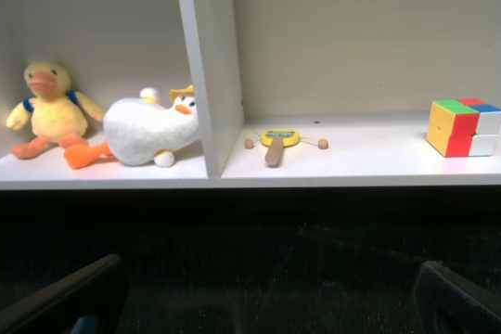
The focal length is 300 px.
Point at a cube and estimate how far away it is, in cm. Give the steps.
Position in the image: (464, 127)
Edges: (465, 99), (466, 156)
Apparent size = √((466 − 465)² + (156 − 99)²) = 57 px
Actual size ≈ 6.3 cm
Depth = focal length × actual size ÷ apparent size = 300 × 6.3 ÷ 57 = 33.2 cm
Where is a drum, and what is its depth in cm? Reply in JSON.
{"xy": [279, 144], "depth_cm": 36.0}
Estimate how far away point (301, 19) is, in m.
0.405
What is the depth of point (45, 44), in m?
0.429
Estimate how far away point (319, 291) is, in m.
0.290
